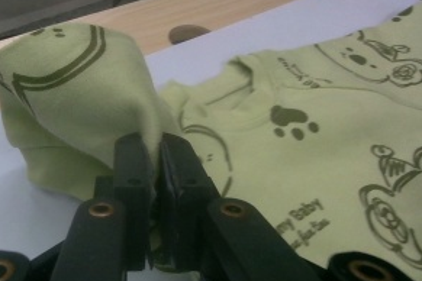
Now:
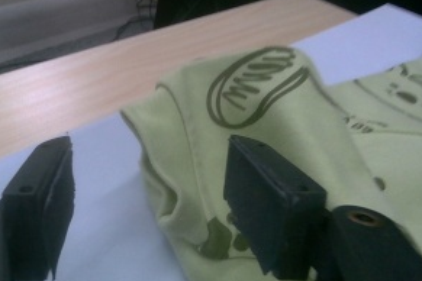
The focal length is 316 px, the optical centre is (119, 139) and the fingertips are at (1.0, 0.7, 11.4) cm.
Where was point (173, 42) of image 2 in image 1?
[158, 10]
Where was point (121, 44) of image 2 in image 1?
[109, 12]
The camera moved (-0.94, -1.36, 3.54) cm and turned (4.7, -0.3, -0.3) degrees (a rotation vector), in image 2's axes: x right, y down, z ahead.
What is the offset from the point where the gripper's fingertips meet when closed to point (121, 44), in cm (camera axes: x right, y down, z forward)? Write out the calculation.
Match in image 1: (109, 12)
Lens distortion: small, but the shift is too small to rely on once the turn is undone
Depth by eye ≈ 29.5 cm
Right of the camera ≈ 0.1 cm
Down from the camera ≈ -9.0 cm
From the fingertips = (right, down, depth) − fingertips = (0.1, -9.0, 29.5) − (1.0, 0.7, 11.4) = (-0.9, -9.7, 18.1) cm
Between the fingers? no
